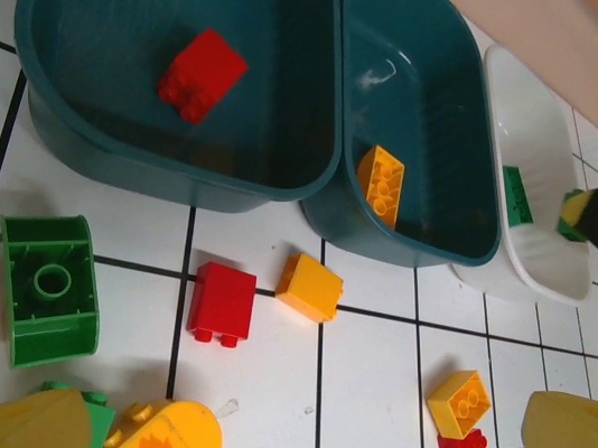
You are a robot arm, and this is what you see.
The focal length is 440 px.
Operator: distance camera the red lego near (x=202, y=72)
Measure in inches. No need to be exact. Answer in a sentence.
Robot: From where the picture was taken, the red lego near (x=202, y=72) is about 10in away.
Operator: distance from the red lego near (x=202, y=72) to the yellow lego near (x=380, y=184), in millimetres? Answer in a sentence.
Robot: A straight line from the red lego near (x=202, y=72) to the yellow lego near (x=380, y=184) would be 156mm long.
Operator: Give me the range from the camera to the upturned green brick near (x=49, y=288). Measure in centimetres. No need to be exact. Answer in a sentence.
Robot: From the viewpoint of this photo, the upturned green brick near (x=49, y=288) is 18cm away.
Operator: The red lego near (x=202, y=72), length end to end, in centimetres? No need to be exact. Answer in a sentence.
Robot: The maximum extent of the red lego near (x=202, y=72) is roughly 5cm.
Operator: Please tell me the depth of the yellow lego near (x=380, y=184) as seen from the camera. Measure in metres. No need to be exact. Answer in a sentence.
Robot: From the viewpoint of this photo, the yellow lego near (x=380, y=184) is 0.34m away.
